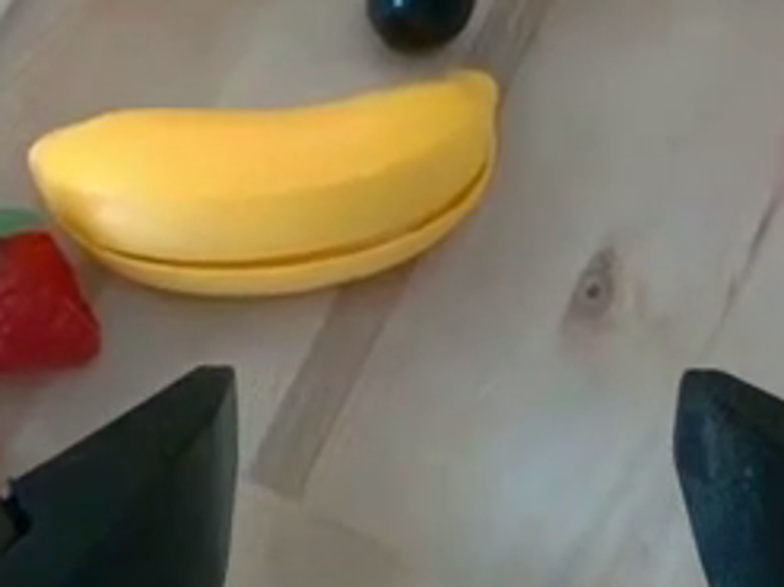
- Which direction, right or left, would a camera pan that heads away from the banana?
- Right.
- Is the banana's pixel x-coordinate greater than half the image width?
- No.
